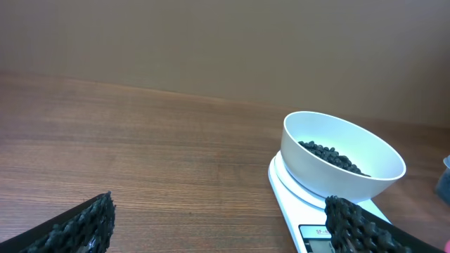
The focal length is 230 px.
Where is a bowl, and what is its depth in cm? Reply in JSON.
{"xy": [310, 126], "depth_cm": 39.8}
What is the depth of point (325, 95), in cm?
66.2
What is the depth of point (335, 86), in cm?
64.9
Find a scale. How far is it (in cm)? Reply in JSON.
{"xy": [302, 204], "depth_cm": 30.7}
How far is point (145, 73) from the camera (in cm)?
56.9
